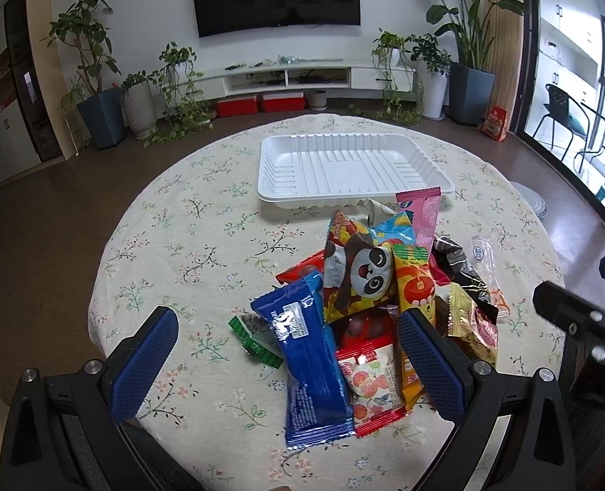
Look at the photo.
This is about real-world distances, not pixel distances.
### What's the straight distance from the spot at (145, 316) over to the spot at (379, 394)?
9.0 inches

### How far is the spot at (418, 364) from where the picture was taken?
3.5 inches

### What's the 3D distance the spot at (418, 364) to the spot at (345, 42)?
95.7 inches

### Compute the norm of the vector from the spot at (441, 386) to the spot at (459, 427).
1.0 inches

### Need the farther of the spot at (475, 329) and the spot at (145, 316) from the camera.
the spot at (145, 316)

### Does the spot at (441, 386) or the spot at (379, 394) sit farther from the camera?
the spot at (379, 394)

